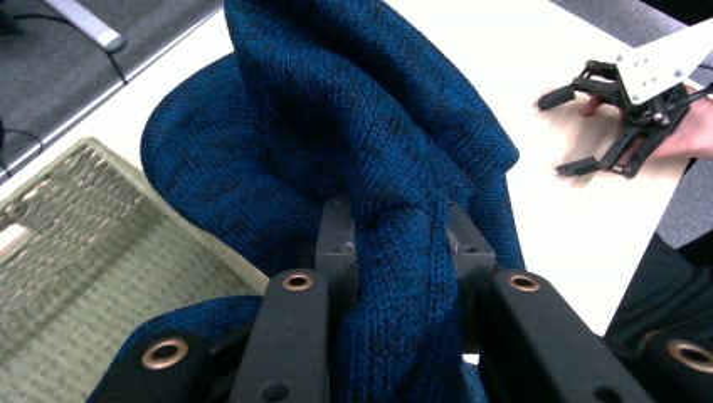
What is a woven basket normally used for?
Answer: Holding or storing things
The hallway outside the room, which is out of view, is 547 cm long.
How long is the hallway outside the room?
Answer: 547 cm
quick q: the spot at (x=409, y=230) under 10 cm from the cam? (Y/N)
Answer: Y
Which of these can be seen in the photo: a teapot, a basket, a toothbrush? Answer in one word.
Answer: Basket
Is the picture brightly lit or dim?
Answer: It is brightly lit, with the pale tabletop looking almost white in places.
